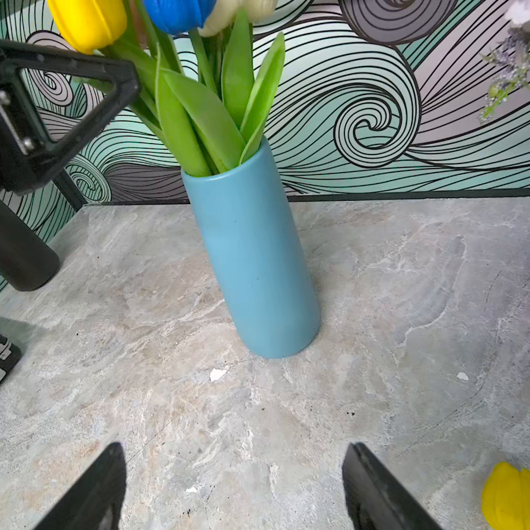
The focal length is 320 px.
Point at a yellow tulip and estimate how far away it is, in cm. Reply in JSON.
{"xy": [91, 22], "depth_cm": 15.6}
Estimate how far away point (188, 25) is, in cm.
14.5
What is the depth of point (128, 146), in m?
0.677
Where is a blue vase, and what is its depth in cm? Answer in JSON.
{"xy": [242, 211], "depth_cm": 24.5}
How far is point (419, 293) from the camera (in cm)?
37.3
